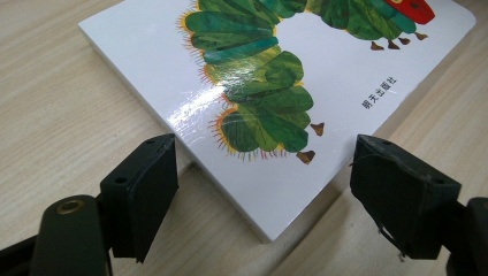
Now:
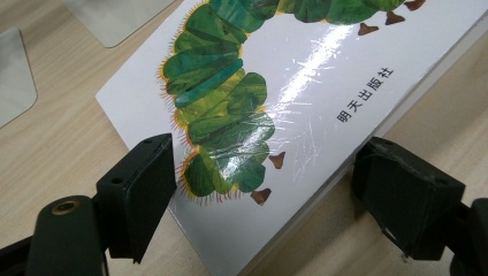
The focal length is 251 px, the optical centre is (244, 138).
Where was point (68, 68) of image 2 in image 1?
out of view
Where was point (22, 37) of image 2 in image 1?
out of view
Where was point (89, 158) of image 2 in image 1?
[28, 101]
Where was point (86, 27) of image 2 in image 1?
out of view
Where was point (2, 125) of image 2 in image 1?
out of view
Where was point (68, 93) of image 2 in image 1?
out of view
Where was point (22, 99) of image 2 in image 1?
out of view
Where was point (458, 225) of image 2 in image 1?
on the gripper
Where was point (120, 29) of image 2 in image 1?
out of view
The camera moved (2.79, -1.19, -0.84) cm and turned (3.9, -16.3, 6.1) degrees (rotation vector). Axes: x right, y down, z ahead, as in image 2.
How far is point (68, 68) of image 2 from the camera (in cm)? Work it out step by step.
In image 1: out of view, so can't triangulate
Depth ≈ 20.0 cm
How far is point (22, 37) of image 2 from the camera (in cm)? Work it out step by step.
In image 1: out of view, so can't triangulate
Depth ≈ 24.4 cm
